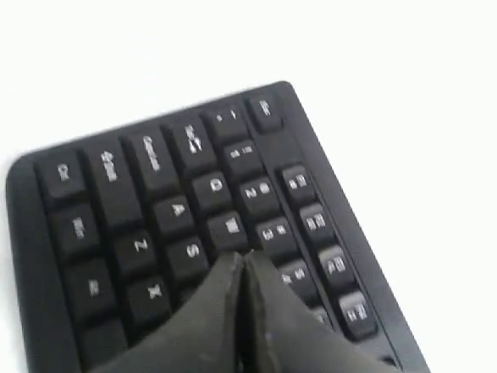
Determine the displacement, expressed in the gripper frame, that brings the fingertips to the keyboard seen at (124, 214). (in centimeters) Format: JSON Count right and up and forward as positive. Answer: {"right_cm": -4.8, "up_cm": 0.2, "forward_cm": 5.9}
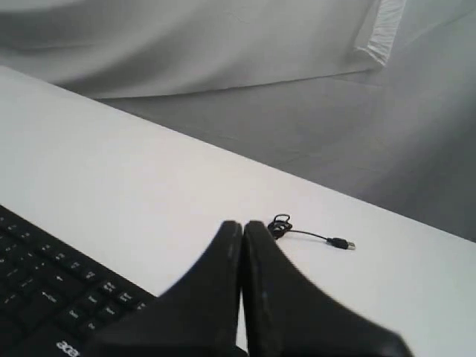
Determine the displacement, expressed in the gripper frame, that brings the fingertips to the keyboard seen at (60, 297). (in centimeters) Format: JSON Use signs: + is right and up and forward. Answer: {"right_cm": -14.7, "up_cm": -13.8, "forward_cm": 15.0}
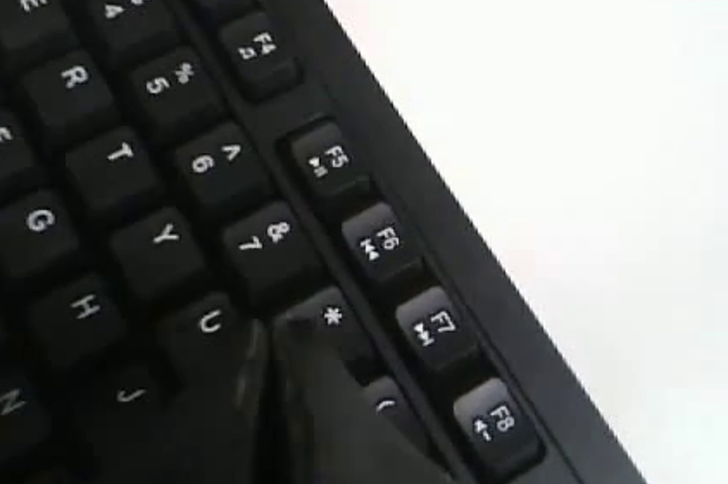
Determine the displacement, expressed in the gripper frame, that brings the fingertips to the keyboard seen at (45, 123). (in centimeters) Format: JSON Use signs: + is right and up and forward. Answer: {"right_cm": -4.2, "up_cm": 2.8, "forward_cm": 5.8}
